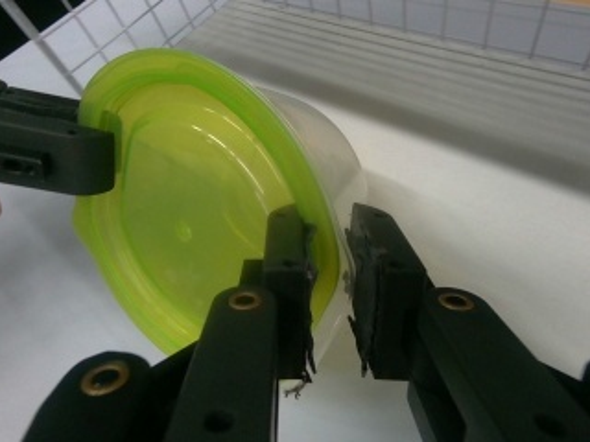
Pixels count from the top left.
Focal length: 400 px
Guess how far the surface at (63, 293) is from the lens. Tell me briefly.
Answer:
The surface at (63, 293) appears at a camera distance of 221 millimetres.
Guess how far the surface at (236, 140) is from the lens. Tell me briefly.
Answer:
The surface at (236, 140) appears at a camera distance of 111 millimetres.
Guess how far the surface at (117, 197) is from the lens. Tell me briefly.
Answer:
The surface at (117, 197) appears at a camera distance of 149 millimetres.
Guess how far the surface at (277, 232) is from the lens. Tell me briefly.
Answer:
The surface at (277, 232) appears at a camera distance of 90 millimetres.
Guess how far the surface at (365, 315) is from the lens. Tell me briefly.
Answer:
The surface at (365, 315) appears at a camera distance of 82 millimetres.
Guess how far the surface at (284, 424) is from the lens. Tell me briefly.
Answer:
The surface at (284, 424) appears at a camera distance of 159 millimetres.
